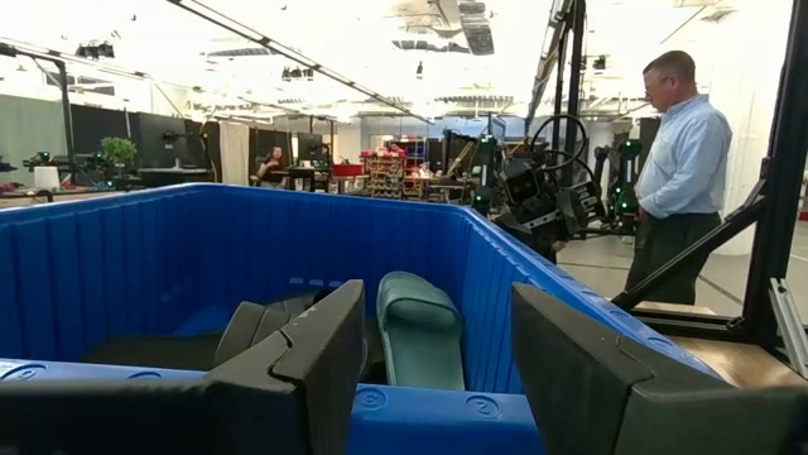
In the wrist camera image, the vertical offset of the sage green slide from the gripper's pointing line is 7.9 in down.
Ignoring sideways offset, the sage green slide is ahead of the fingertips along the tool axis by 13.0 in.
